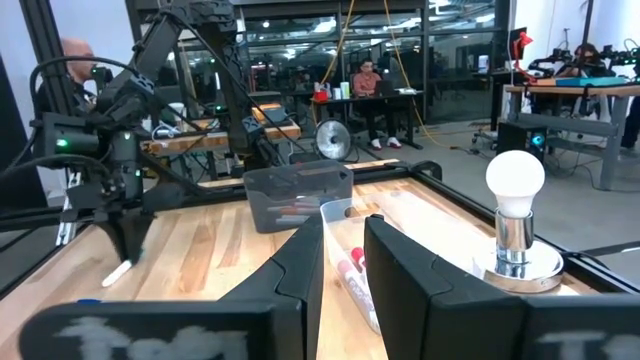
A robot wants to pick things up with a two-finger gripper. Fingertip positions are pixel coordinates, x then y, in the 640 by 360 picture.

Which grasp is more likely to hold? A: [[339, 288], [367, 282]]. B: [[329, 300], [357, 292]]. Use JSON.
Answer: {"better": "A", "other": "finger_hits_object"}

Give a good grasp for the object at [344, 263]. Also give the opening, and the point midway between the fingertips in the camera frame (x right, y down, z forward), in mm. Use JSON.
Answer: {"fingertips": [[338, 288], [367, 280]], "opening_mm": 39, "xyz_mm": [43, 133, 403]}

